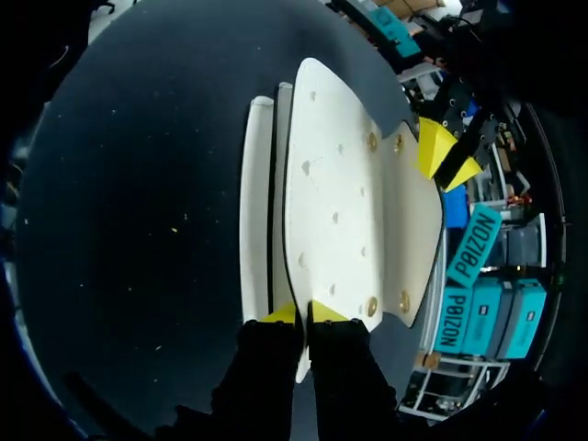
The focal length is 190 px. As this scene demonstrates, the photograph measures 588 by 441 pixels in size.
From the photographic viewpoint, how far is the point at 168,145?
3.57 inches

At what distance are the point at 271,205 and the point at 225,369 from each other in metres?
0.124

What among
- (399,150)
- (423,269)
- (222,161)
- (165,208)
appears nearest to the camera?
(165,208)

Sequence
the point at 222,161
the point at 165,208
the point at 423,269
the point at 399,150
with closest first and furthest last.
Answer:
the point at 165,208 → the point at 222,161 → the point at 423,269 → the point at 399,150

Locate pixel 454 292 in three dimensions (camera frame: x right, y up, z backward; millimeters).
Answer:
(674, -288, -650)

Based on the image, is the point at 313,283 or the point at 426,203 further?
the point at 426,203

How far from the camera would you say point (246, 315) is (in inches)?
4.82

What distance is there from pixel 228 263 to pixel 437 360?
1.124 meters

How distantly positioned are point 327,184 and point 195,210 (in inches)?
3.32

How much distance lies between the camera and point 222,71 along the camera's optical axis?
111mm

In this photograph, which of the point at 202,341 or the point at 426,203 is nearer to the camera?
the point at 202,341

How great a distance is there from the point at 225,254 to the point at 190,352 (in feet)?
0.233

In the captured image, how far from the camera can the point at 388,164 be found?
180 millimetres

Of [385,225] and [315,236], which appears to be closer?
[315,236]

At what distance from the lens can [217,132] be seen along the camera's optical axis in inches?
4.44

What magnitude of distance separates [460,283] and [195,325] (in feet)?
3.090

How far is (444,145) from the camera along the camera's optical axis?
0.317 ft

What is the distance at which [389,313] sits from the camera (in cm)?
26.0

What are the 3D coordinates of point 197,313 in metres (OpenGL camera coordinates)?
(-0.066, -0.052, -0.098)

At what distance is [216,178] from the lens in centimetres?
11.3

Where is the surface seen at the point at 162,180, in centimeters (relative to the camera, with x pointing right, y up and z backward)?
(-8.3, 2.8, -8.9)

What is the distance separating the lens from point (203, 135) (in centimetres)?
10.6

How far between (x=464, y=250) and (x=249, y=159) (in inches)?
34.74
